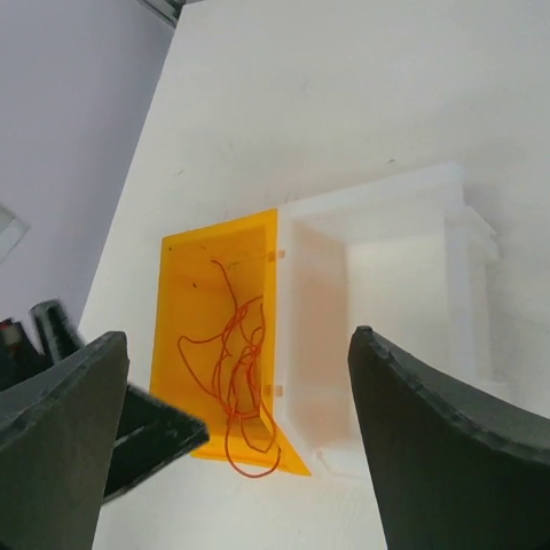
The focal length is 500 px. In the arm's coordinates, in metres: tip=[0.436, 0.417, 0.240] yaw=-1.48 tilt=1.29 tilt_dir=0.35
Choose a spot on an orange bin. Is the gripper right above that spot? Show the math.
Orange bin: at (233, 243)
Going straight down, the gripper lands at: (474, 388)
Gap right in the image ~ -0.144 m
Gap up in the image ~ 0.116 m
Image right, in the arm's axes = (cos(yaw), sin(yaw)) = (cos(-1.48), sin(-1.48)) = (0.091, -0.996)
Image up, in the arm's axes = (-sin(yaw), cos(yaw)) = (0.996, 0.091)
Move = gap right * image right + gap up * image up = -0.144 * (0.091, -0.996) + 0.116 * (0.996, 0.091) = (0.102, 0.154) m
New position = tip + move = (0.436, 0.417) + (0.102, 0.154) = (0.538, 0.571) m
Length of the move = sqrt(0.102**2 + 0.154**2) = 0.185 m
Lined up (within 0.02 m)? 0.185 >= 0.02, so no
